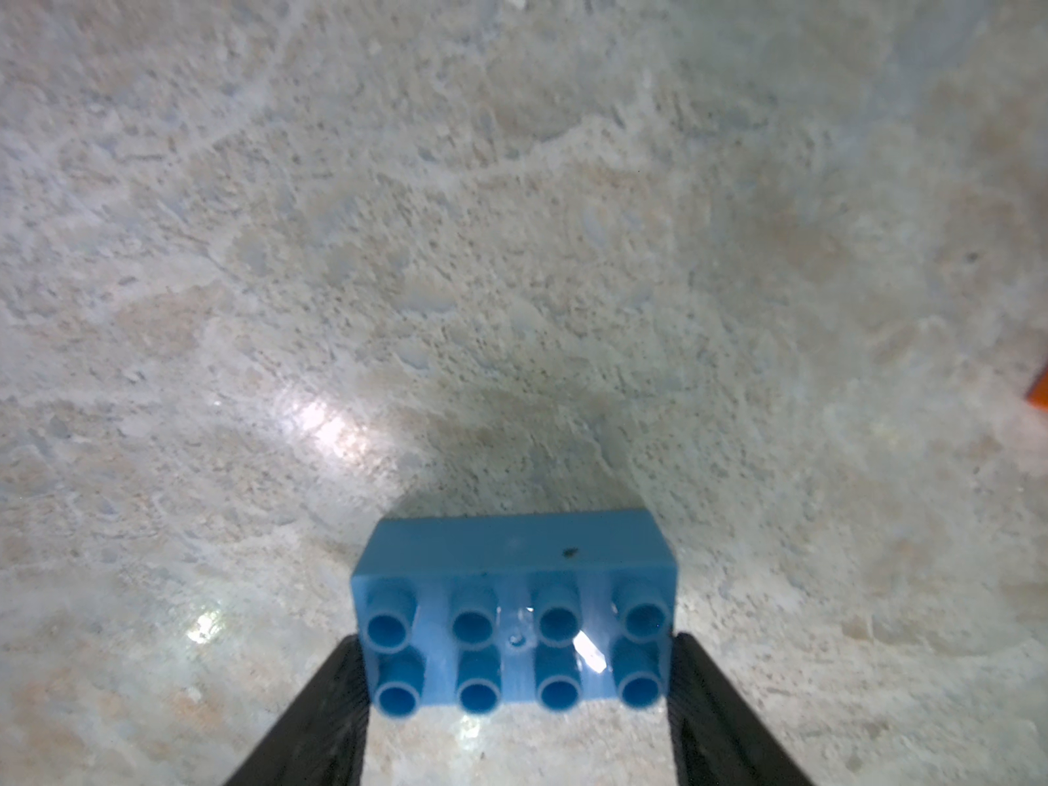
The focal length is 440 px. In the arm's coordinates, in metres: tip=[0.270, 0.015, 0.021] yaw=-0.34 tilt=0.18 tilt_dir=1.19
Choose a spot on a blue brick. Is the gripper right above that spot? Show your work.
Blue brick: pixel (513, 564)
Where the gripper would land: (518, 651)
Offset right in the image ≈ -0.001 m
Offset up in the image ≈ 0.023 m
Image right, in the arm's axes = (cos(yaw), sin(yaw)) = (cos(-0.34), sin(-0.34)) = (0.943, -0.333)
Image up, in the arm's axes = (-sin(yaw), cos(yaw)) = (0.333, 0.943)
Move = offset right × image right + offset up × image up = -0.001 × (0.943, -0.333) + 0.023 × (0.333, 0.943) = (0.007, 0.022) m
Goal = tip + move = (0.270, 0.015) + (0.007, 0.022) = (0.277, 0.037) m
Length of the move = √(0.007² + 0.022²) = 0.023 m
Lined up (within 0.02 m)? 0.023 ≥ 0.02, so no
